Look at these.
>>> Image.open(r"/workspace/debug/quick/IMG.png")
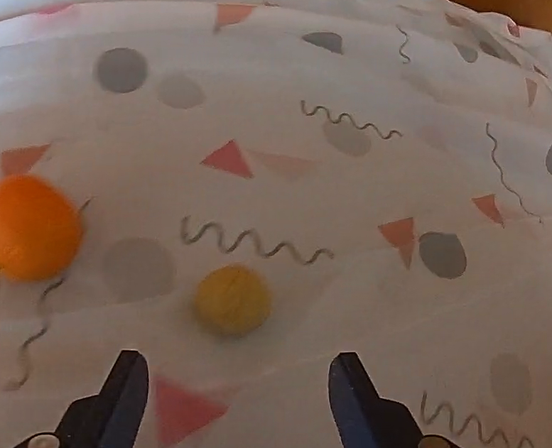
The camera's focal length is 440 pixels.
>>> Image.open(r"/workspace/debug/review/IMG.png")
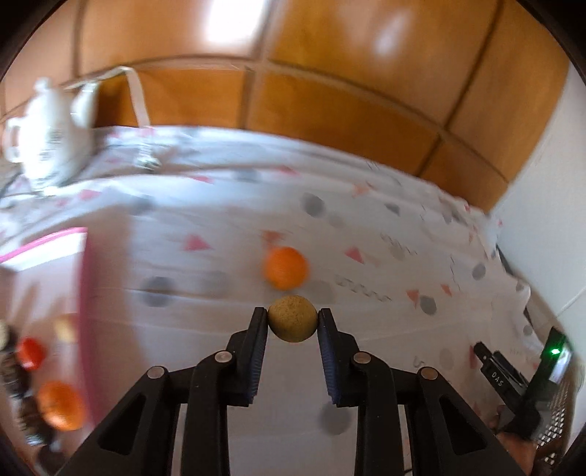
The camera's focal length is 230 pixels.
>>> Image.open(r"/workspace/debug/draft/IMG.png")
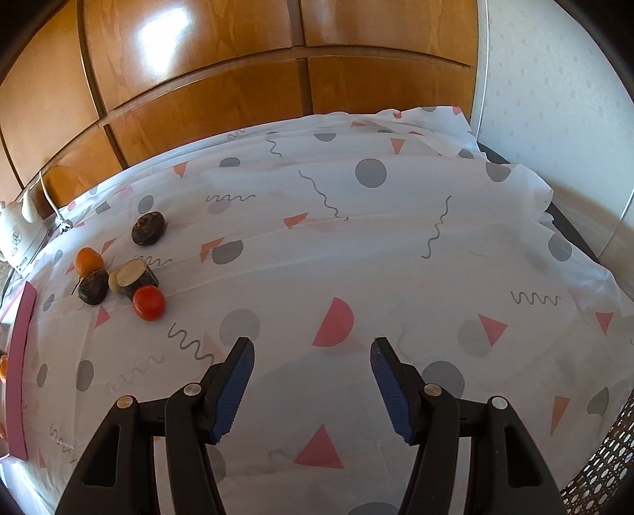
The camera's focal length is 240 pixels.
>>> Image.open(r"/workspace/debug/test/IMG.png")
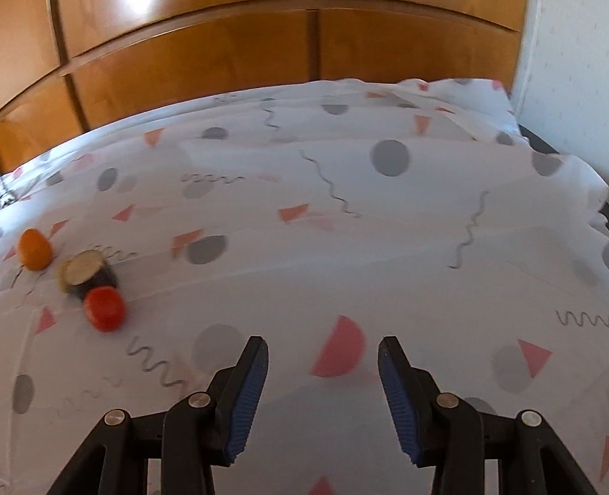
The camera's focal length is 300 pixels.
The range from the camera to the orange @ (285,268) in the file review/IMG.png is 19 cm.
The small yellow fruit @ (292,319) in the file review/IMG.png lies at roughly 11 cm from the camera.
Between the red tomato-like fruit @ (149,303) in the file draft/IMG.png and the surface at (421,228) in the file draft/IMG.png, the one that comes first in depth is the red tomato-like fruit @ (149,303) in the file draft/IMG.png.
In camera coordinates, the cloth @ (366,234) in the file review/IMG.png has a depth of 30 cm.
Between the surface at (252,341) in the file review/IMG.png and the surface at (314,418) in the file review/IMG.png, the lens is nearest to the surface at (252,341) in the file review/IMG.png.
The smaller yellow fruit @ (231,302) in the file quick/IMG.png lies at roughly 15 cm from the camera.
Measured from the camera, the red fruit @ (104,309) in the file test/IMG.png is 15 cm away.
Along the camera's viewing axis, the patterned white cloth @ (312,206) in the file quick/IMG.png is 21 cm out.
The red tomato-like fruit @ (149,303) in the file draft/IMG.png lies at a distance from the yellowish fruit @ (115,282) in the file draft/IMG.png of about 7 cm.
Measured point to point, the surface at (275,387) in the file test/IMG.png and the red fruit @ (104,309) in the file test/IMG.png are 11 cm apart.
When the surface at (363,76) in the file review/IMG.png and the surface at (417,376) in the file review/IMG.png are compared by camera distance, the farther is the surface at (363,76) in the file review/IMG.png.
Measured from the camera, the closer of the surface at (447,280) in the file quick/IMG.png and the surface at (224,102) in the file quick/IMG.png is the surface at (447,280) in the file quick/IMG.png.
